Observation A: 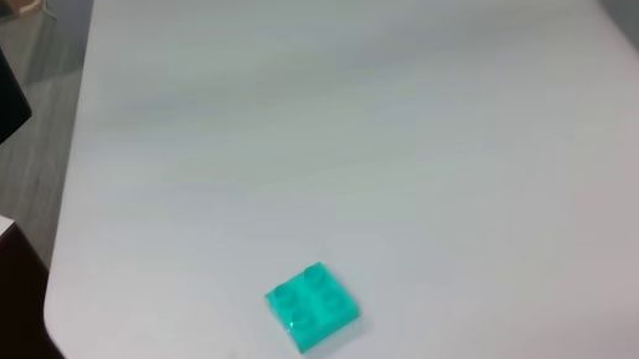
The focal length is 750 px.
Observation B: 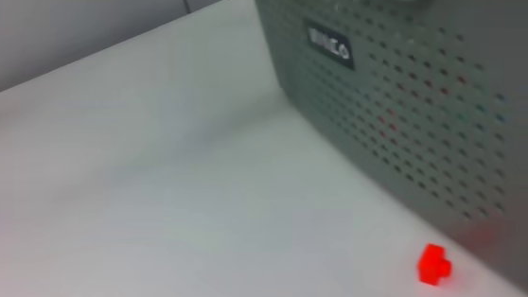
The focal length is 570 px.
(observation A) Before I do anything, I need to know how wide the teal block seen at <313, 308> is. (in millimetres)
about 31 mm
